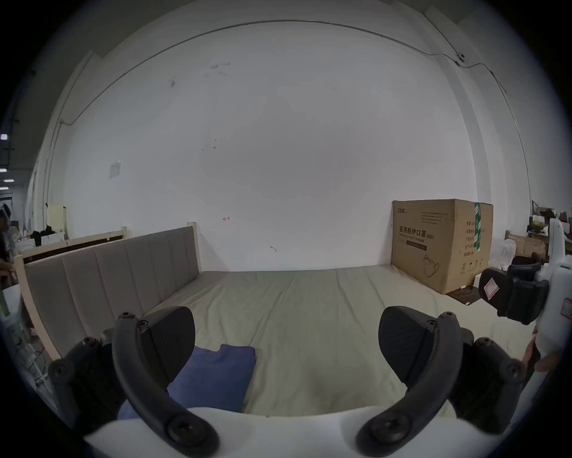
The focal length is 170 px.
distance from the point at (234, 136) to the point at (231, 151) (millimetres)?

118 millimetres

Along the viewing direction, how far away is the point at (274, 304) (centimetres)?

73.0 centimetres

